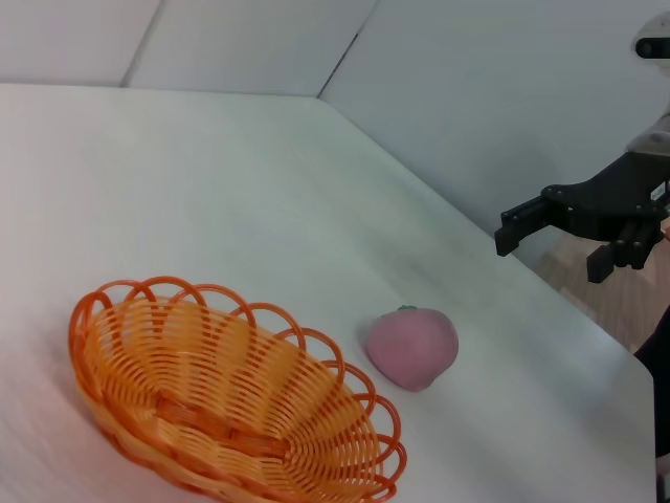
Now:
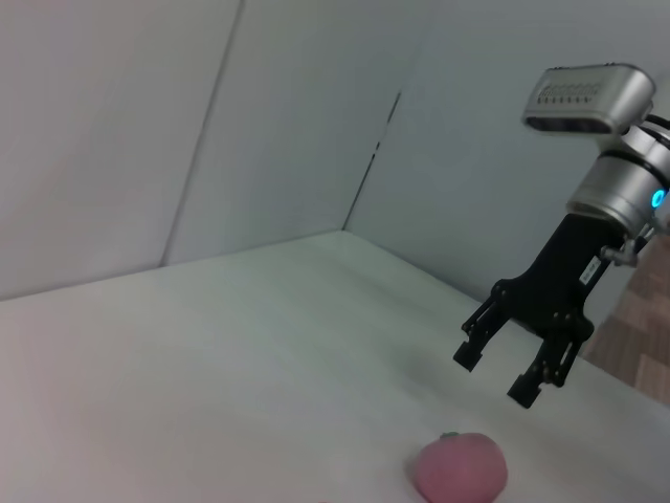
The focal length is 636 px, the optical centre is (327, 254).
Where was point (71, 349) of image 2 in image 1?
[17, 149]
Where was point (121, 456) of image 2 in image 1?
[66, 267]
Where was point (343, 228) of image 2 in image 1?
[319, 97]
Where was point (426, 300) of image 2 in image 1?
[391, 185]
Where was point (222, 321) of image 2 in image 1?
[184, 158]
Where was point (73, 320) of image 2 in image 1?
[21, 120]
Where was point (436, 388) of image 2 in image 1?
[391, 267]
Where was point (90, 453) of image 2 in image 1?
[31, 257]
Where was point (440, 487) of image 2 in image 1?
[389, 354]
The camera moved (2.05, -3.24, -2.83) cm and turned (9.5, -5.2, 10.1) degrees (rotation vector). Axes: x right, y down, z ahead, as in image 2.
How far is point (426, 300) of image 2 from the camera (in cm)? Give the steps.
Match in image 1: (391, 185)
Lens distortion: small
Without the rotation = (391, 185) rotated by (-9.5, 5.2, -10.1) degrees = (445, 275)
Disparity in y = 275 - 300 = -25 px
Pixels from centre = 275 - 254 = 21 px
Depth = (focal length * move down - pixels from centre * move ahead) / disparity = (636 * (-3.24) - 21 * (-2.83)) / (-25) = (-2060.64 - (-59.43)) / (-25) = -2001.21 / (-25) = 80.0 cm
